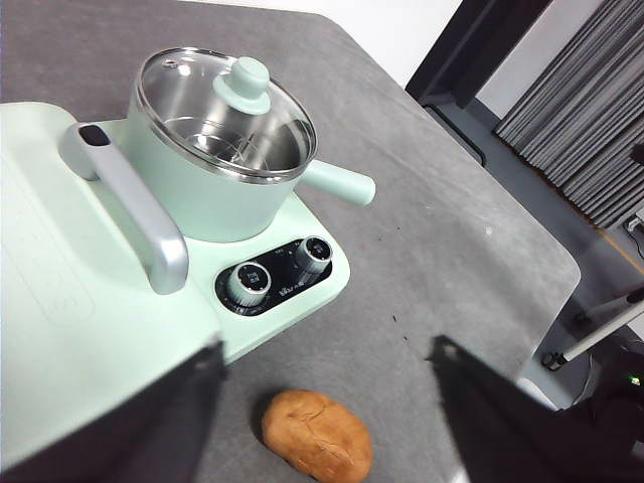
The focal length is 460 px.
### I'd like to know the distance between the grey table near (x=453, y=231) and the surface at (x=175, y=44). Give it in mm. Digits only.
509

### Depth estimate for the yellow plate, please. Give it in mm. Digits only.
Not in frame.

